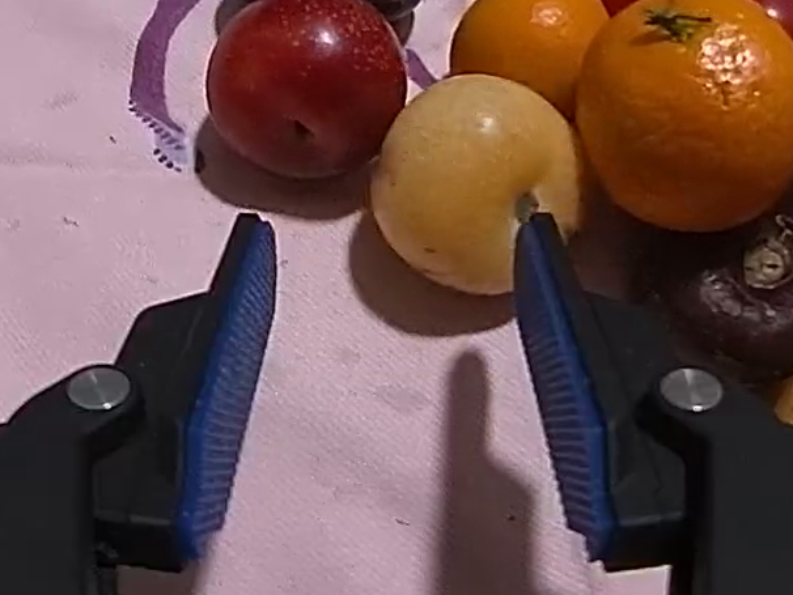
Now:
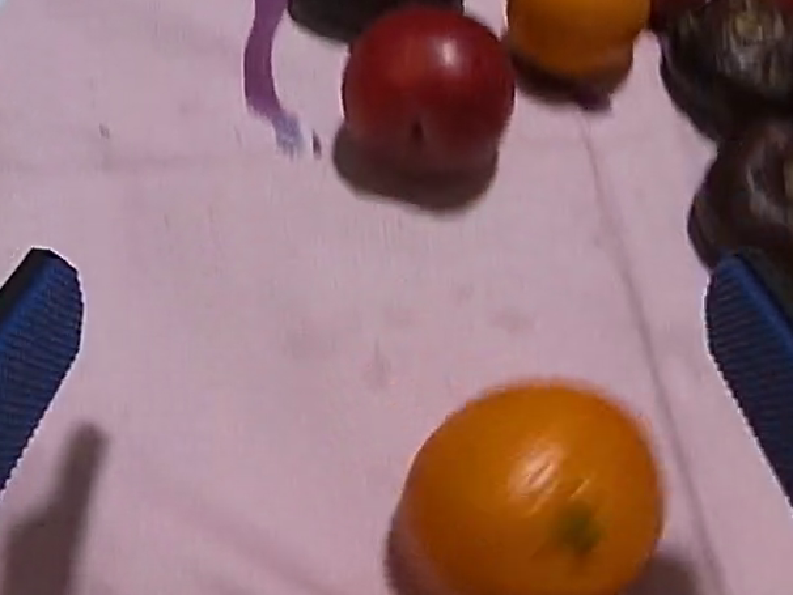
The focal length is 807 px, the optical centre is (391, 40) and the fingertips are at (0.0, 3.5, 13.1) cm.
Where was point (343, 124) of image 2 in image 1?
[208, 121]
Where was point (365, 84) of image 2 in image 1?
[234, 68]
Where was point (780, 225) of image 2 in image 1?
[736, 318]
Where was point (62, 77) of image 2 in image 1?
out of view
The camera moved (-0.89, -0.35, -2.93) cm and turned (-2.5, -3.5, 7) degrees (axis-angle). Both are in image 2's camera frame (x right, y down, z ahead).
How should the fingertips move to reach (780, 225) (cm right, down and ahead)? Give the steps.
Match in image 1: (736, 318)
Lens distortion: too large to triangulate
Depth ≈ 15.8 cm
Right of the camera ≈ 8.5 cm
Down from the camera ≈ 4.0 cm
From the fingertips = (right, down, depth) - fingertips = (8.5, 4.0, 15.8) - (0.0, 3.5, 13.1) = (8.5, 0.5, 2.7) cm
Between the fingers? no
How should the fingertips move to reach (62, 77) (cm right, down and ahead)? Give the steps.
Match in image 1: out of view, so can't triangulate
Depth ≈ 20.8 cm
Right of the camera ≈ -9.0 cm
Down from the camera ≈ 1.0 cm
From the fingertips = (right, down, depth) - fingertips = (-9.0, 1.0, 20.8) - (0.0, 3.5, 13.1) = (-9.0, -2.5, 7.7) cm
Between the fingers? no
